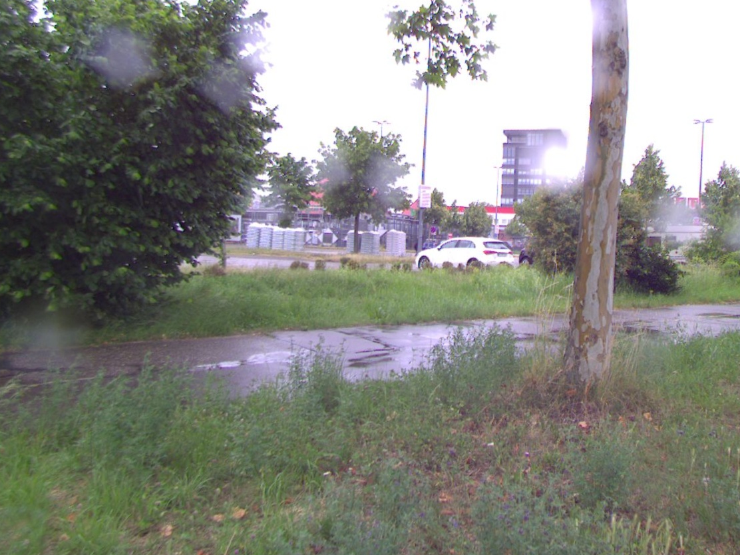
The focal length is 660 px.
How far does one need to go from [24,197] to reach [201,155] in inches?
82.5

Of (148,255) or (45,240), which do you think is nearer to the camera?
(45,240)

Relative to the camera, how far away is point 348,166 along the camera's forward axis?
36.3 metres

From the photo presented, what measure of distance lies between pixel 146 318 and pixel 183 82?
333 cm

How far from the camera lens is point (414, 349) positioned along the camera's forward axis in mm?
8768

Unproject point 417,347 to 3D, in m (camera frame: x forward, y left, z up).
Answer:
(8.82, -0.65, -0.90)

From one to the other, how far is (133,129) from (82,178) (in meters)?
0.96

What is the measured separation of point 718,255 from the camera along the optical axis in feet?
73.5

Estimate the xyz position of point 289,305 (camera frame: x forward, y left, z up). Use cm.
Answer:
(1260, 147, -49)

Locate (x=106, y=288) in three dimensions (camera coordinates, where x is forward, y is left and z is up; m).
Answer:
(9.02, 3.36, -0.12)

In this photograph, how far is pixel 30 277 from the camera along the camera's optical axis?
8580 millimetres

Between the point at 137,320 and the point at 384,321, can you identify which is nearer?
the point at 137,320

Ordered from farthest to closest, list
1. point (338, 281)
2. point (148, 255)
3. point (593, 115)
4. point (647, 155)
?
point (647, 155)
point (338, 281)
point (148, 255)
point (593, 115)

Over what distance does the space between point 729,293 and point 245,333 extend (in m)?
14.8

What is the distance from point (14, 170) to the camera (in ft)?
27.5

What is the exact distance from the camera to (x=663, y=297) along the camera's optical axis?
16.2 m

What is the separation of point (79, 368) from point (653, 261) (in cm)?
1488

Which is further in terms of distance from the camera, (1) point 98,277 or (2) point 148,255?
(2) point 148,255

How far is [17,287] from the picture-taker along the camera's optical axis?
8.62 m

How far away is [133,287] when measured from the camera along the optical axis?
8.95 m

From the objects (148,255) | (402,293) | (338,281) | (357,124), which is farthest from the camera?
(357,124)

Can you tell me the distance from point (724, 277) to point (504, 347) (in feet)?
56.8

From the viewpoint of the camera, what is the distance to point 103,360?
7648mm
